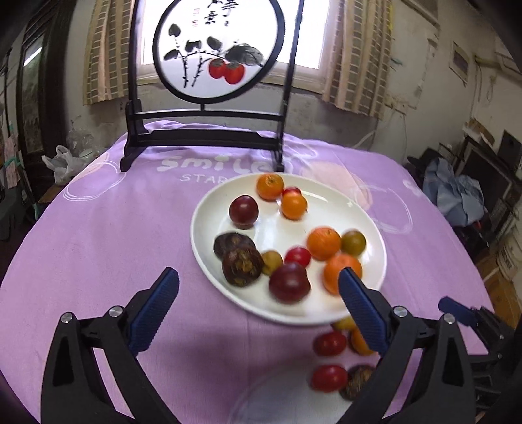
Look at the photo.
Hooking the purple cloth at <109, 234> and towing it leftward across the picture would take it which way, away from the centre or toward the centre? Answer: away from the centre
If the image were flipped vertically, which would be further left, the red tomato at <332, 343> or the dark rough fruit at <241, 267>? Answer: the dark rough fruit
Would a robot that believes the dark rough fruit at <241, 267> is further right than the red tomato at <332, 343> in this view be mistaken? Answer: yes
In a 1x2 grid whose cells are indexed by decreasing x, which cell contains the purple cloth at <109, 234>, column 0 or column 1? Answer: column 1
